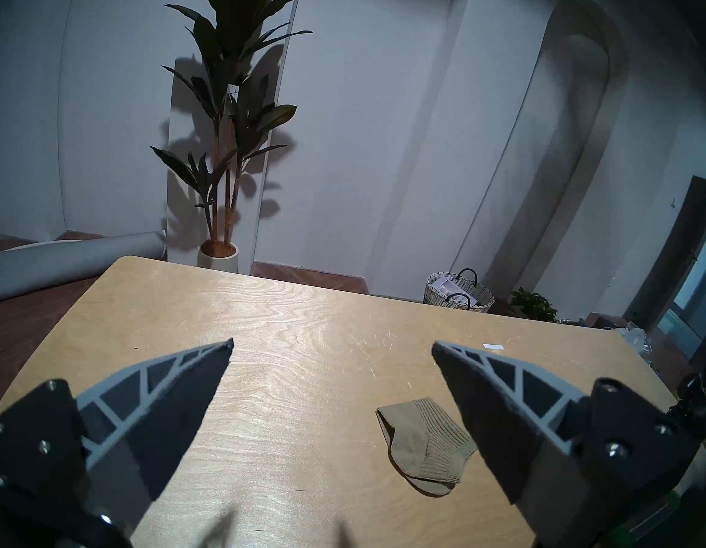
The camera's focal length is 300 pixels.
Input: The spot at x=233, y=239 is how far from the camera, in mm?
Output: 1677 mm
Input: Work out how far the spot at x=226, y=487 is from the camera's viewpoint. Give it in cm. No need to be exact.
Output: 23 cm
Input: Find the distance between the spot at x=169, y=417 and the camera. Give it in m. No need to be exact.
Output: 0.07 m
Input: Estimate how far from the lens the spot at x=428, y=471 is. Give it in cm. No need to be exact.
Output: 28 cm
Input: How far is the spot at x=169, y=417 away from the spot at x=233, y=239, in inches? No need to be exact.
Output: 69 in
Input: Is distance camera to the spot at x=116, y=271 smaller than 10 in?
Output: no
